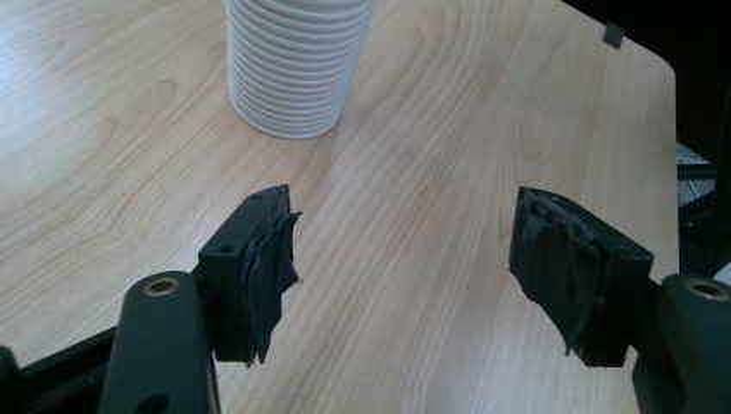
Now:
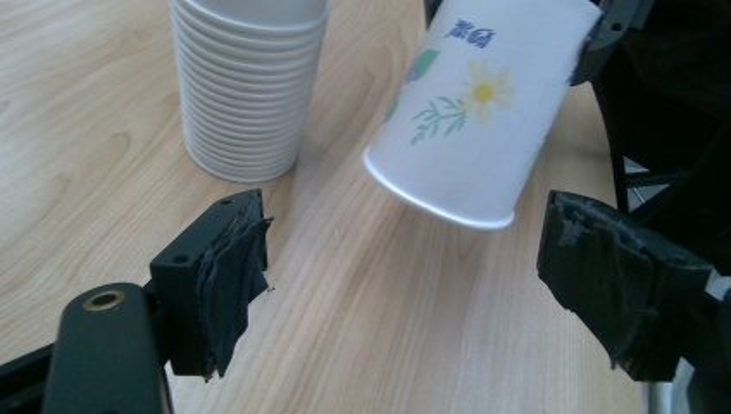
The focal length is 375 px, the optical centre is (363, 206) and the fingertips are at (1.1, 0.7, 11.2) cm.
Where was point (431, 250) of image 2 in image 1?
[471, 224]
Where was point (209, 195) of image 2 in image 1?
[250, 148]
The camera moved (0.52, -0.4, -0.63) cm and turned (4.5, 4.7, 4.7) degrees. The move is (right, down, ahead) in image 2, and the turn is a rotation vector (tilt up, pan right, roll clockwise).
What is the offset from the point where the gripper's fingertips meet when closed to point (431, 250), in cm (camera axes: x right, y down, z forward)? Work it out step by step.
Match in image 1: (471, 224)
Lens distortion: small
Without the rotation = (471, 224) rotated by (-4.5, -4.7, -4.7) degrees = (441, 245)
Disparity in x = 441 − 431 = 10 px
Pixels from centre = 441 − 363 = 78 px
Depth = (focal length × move right − pixels from centre × move ahead) ÷ disparity = (375 × 0.52 − 78 × (-0.63)) ÷ 10 = (195 − (-49.14)) ÷ 10 = 244.14 ÷ 10 = 24.4 cm
Right of the camera = (x − centre x) × depth ÷ focal length = (431 − 363) × 24.4 ÷ 375 = 4.4 cm
Down from the camera = (y − centre y) × depth ÷ focal length = (250 − 206) × 24.4 ÷ 375 = 2.9 cm
From the fingertips = (right, down, depth) − fingertips = (4.4, 2.9, 24.4) − (1.1, 0.7, 11.2) = (3.3, 2.2, 13.2) cm
Would closing now pinch that exact spot? no
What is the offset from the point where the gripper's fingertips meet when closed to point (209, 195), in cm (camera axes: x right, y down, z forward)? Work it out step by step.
Match in image 1: (250, 148)
Lens distortion: small
Without the rotation = (250, 148) rotated by (-4.5, -4.7, -4.7) degrees = (213, 187)
Disparity in y = 187 − 195 = -8 px, too small to triangulate
Estimated depth ≈ 21.7 cm
Right of the camera = (x − centre x) × depth ÷ focal length = (209 − 363) × 21.7 ÷ 375 = -8.9 cm
Down from the camera = (y − centre y) × depth ÷ focal length = (195 − 206) × 21.7 ÷ 375 = -0.6 cm
From the fingertips = (right, down, depth) − fingertips = (-8.9, -0.6, 21.7) − (1.1, 0.7, 11.2) = (-10.0, -1.3, 10.5) cm
Would closing now pinch that exact spot? no
